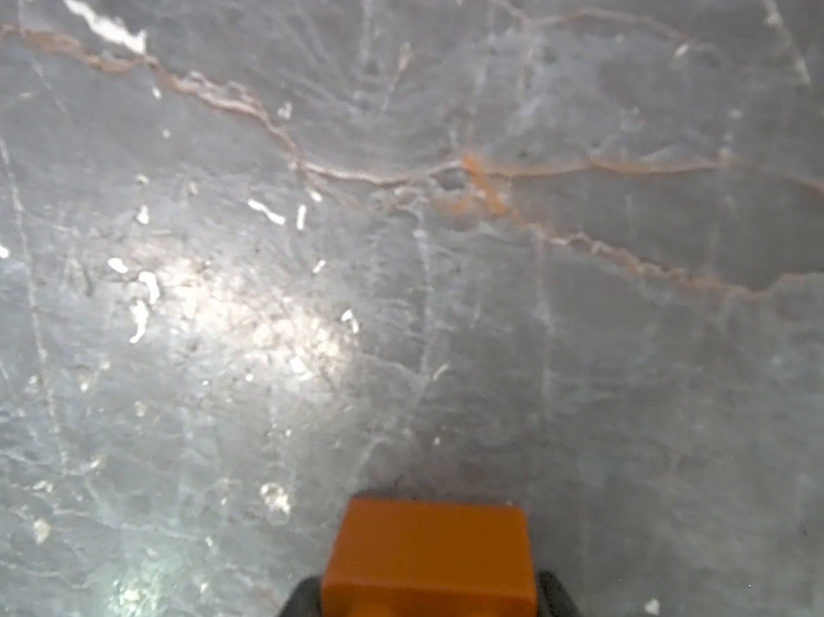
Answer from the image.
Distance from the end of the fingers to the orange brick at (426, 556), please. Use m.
Around 0.016 m.
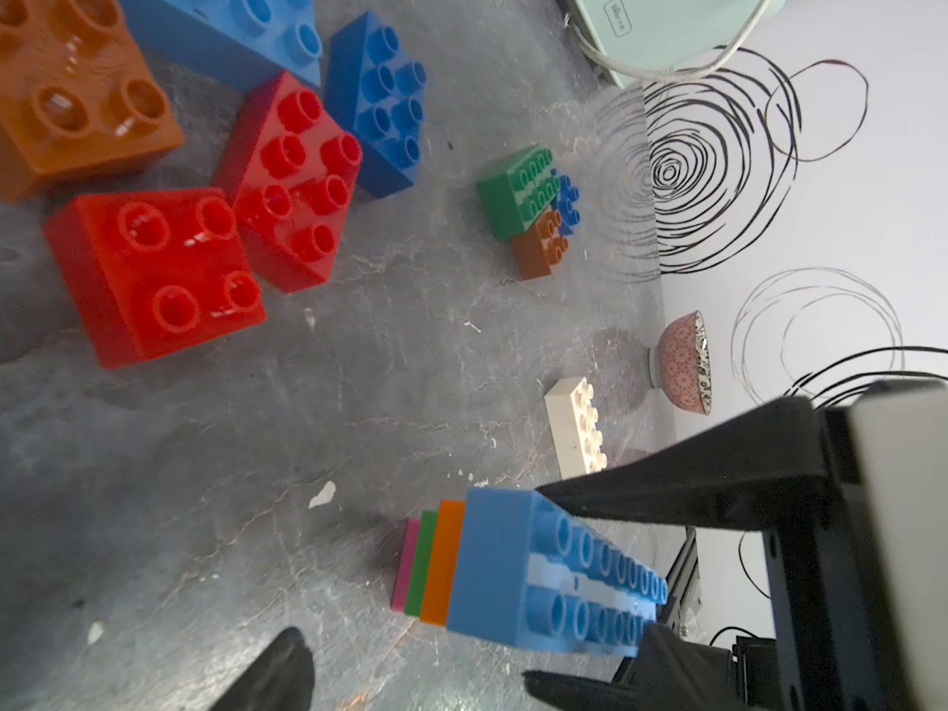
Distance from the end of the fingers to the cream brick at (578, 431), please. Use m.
Around 0.221 m.
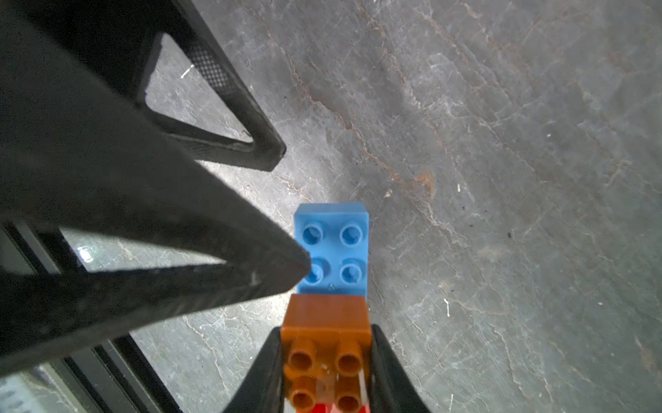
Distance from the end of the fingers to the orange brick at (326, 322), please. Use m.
Around 0.017 m.
